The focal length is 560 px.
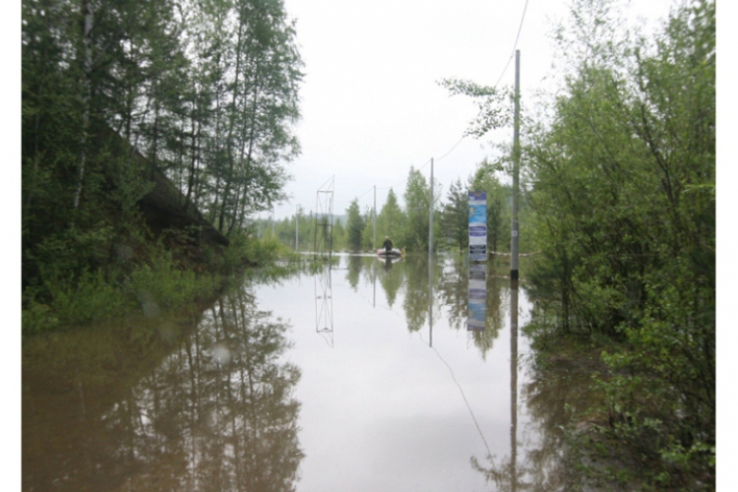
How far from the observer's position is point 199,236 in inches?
787

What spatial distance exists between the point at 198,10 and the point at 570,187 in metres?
17.1

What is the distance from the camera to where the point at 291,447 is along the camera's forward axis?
4473 mm

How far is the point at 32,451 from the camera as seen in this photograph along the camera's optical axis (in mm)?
4309

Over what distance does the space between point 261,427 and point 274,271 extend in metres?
19.4

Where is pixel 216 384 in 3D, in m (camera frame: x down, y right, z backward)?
(1.54, -1.69, -6.27)

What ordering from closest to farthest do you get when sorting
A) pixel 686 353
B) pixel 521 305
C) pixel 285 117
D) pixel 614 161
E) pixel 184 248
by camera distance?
pixel 686 353, pixel 614 161, pixel 521 305, pixel 184 248, pixel 285 117

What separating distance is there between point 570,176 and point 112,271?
935cm

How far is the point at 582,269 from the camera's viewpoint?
6305 mm

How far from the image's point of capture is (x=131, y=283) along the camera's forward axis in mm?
11547

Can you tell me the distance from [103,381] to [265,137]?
17.5 meters

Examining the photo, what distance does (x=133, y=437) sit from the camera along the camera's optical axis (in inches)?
182

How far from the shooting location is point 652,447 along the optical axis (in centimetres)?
375

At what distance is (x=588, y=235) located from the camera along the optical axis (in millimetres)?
6250

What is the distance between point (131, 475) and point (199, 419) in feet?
3.91

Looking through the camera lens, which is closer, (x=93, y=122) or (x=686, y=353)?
(x=686, y=353)

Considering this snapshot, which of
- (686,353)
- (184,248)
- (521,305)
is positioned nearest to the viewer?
(686,353)

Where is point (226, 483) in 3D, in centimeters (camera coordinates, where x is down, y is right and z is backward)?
(160, -96, -381)

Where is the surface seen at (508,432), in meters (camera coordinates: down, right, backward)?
(1.58, 1.18, -4.77)

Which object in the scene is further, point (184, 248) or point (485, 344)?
point (184, 248)

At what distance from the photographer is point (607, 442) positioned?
421cm

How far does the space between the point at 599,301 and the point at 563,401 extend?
1.05 metres

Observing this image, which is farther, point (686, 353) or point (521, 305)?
point (521, 305)
